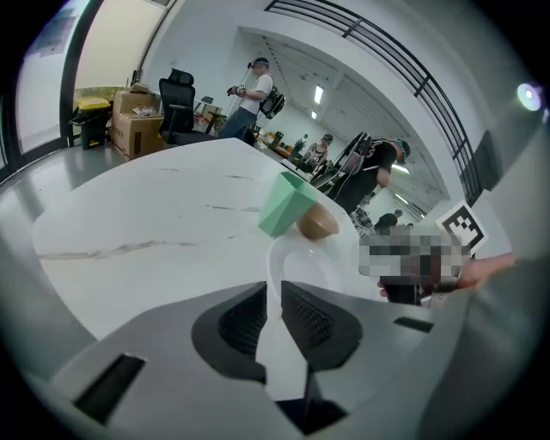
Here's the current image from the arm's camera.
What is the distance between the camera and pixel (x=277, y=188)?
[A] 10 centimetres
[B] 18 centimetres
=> B
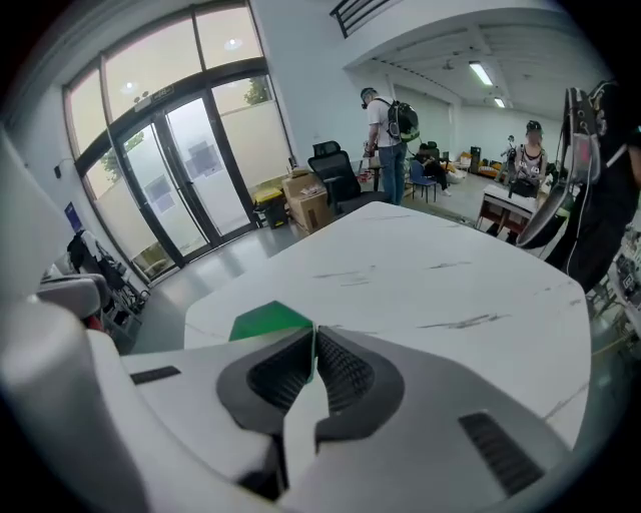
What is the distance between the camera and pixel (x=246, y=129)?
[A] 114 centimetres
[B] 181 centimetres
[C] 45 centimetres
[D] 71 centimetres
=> B
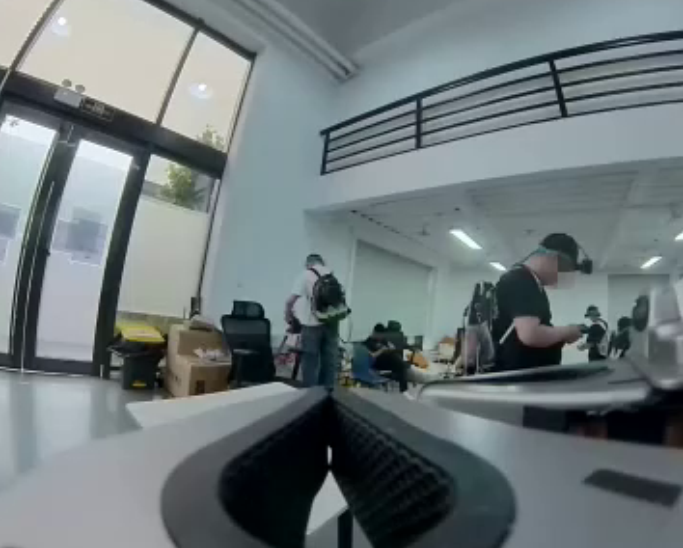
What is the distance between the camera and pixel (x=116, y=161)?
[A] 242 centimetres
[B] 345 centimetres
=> A
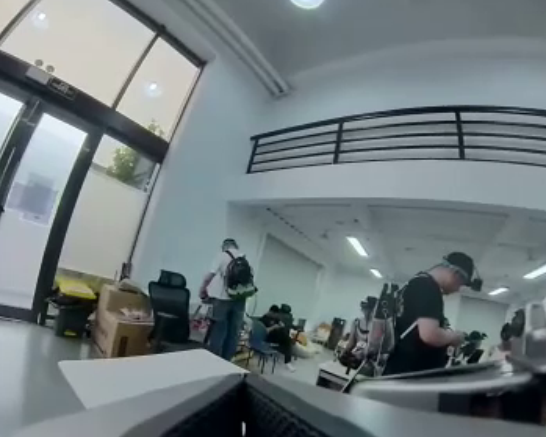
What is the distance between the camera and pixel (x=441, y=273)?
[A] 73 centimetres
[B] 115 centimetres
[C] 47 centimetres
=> B
